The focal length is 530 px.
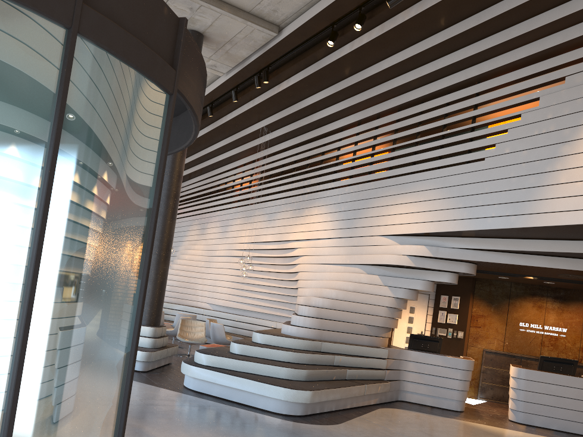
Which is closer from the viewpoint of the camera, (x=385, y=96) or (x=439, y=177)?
(x=439, y=177)

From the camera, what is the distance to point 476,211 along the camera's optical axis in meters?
7.81

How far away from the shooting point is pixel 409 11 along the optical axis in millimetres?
8027

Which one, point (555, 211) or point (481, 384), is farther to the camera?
point (481, 384)

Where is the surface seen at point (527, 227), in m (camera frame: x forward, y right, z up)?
(7.09, 3.14, -0.13)

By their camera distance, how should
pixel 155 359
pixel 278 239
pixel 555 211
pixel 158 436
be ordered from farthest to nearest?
pixel 278 239
pixel 155 359
pixel 555 211
pixel 158 436

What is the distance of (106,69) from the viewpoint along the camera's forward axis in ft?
7.38

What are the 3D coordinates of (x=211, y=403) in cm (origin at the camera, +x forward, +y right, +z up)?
(661, -104, -241)

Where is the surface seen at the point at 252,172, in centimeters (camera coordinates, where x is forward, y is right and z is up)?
(1490, -110, 126)

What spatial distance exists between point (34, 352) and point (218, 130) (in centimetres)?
1289

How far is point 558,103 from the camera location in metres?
7.09

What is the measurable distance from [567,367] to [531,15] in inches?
221

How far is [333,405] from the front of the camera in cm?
725

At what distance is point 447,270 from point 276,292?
18.2 ft

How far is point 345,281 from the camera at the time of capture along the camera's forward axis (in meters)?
9.76

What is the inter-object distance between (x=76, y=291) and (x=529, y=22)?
710 cm

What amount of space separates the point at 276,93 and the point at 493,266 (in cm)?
568

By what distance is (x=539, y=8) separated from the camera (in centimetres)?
706

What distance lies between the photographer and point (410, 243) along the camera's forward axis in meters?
9.05

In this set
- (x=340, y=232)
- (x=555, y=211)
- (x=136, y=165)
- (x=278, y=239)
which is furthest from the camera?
(x=278, y=239)

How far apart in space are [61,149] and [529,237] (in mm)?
7220

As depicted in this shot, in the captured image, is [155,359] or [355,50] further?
[355,50]

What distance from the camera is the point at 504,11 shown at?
7.21 metres
